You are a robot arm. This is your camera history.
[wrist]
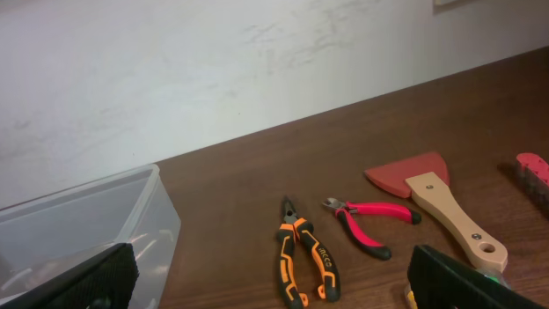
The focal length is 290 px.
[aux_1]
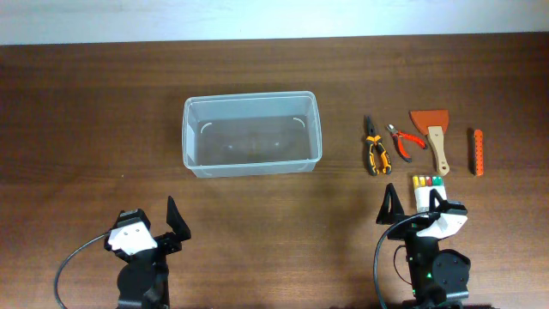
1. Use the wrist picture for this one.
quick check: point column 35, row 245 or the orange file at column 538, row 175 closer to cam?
orange file at column 538, row 175
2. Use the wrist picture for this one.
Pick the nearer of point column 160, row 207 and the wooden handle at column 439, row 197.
wooden handle at column 439, row 197
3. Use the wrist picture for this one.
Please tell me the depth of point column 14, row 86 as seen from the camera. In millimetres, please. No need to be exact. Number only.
580
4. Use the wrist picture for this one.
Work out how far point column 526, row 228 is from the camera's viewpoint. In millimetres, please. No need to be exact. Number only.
262
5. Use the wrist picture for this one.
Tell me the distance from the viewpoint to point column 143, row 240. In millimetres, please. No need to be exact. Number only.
292
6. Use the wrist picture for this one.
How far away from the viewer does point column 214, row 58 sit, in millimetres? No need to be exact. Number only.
568
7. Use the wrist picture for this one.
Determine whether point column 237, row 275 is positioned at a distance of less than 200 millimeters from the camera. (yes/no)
no
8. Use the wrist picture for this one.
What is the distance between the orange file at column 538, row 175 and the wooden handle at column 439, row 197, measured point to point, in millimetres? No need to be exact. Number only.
93
